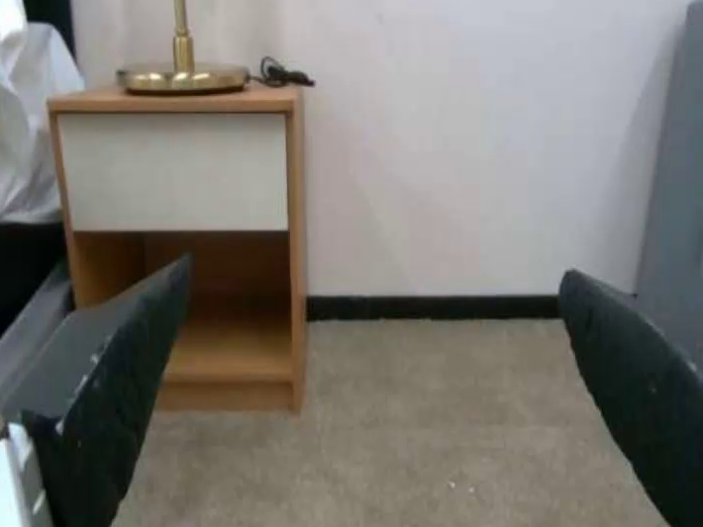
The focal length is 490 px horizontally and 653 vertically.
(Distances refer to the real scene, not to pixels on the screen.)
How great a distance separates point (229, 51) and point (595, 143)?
0.856 m

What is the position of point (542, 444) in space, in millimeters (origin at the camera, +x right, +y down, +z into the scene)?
(339, 242, 857)

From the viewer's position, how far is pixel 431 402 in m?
0.950

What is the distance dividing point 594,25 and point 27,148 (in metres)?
1.107

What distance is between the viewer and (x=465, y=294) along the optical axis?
121.5cm

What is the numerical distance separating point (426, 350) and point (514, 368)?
0.192 metres

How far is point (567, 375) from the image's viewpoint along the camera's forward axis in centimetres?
103.9

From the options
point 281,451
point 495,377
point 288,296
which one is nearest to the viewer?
point 281,451

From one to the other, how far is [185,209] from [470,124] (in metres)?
0.663

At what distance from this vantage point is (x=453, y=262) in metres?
1.196

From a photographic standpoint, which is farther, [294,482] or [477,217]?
[477,217]

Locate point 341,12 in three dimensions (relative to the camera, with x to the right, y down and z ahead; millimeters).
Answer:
(-23, -411, 1065)

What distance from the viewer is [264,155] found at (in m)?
0.787

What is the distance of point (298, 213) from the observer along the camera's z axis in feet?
2.980

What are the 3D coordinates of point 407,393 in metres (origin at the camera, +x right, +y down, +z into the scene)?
(0.113, 0.197, 0.972)

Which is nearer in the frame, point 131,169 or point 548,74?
point 131,169

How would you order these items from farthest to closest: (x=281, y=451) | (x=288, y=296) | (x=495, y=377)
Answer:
(x=288, y=296), (x=495, y=377), (x=281, y=451)

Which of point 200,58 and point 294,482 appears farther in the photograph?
point 200,58

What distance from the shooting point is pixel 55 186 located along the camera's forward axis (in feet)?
2.742

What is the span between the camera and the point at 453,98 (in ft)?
3.648

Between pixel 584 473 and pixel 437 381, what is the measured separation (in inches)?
11.94

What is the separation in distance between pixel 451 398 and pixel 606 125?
615mm

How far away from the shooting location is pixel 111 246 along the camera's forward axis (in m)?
0.925
